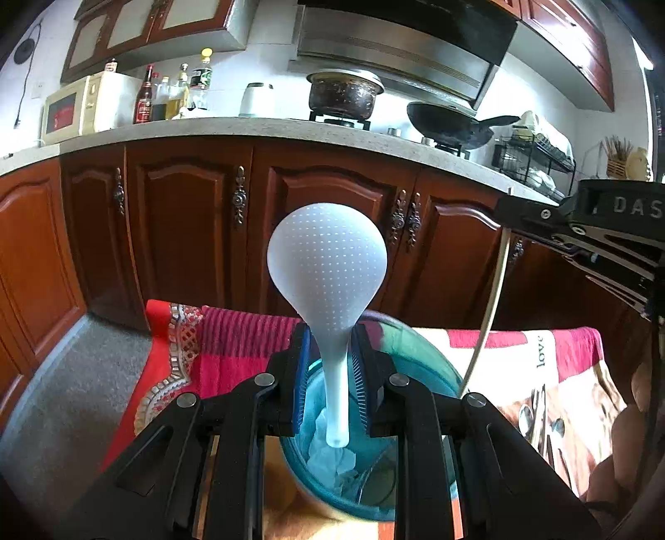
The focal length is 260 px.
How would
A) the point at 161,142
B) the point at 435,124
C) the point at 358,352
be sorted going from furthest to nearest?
the point at 435,124
the point at 161,142
the point at 358,352

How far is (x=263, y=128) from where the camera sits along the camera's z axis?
0.496m

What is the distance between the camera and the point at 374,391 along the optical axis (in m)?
0.077

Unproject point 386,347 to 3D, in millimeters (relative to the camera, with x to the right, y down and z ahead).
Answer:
(38, 50, 159)

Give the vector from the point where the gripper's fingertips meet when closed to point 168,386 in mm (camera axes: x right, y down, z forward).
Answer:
(-175, 91, 90)

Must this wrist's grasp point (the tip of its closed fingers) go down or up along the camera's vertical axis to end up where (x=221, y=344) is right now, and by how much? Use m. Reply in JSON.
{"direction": "down", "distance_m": 0.044}

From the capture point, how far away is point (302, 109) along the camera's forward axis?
0.950 metres

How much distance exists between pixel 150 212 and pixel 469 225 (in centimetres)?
90.3

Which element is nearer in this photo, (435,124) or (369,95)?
(369,95)

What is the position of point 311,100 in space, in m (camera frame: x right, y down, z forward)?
(-0.053, -0.536, 0.673)

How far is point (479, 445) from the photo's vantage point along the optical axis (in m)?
0.049

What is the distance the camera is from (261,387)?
0.076m

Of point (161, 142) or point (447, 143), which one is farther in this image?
point (447, 143)

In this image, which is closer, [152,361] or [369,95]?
[152,361]

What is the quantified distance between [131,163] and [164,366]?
0.607 metres

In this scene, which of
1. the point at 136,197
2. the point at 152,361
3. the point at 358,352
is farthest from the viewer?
the point at 136,197

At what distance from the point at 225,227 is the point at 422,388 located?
640 mm

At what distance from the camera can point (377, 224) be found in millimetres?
632

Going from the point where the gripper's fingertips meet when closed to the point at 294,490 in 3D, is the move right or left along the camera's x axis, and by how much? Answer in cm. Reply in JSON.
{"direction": "left", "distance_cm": 2.8}

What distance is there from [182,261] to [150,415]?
0.565 metres

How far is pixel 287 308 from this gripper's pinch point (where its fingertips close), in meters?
0.626

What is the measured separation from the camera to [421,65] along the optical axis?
2.546ft

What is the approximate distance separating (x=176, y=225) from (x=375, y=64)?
3.245ft

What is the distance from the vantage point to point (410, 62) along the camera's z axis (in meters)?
0.773

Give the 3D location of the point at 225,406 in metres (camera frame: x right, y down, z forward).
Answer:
(-0.034, 0.044, 0.071)

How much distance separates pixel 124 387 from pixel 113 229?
53.1 centimetres

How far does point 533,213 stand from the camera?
96 mm
